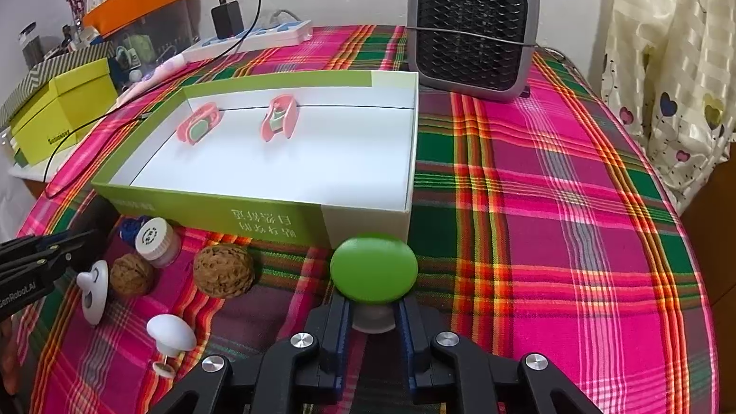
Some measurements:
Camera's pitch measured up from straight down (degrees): 41 deg
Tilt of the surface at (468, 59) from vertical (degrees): 6 deg
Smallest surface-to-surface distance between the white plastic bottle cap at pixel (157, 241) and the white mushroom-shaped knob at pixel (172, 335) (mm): 45 mm
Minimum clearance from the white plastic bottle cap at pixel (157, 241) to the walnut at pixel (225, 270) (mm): 40 mm
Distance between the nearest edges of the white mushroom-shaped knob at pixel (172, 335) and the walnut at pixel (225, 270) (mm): 18 mm
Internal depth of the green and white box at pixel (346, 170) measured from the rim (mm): 34 mm
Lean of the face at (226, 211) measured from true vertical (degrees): 0 deg
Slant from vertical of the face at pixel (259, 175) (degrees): 89 deg
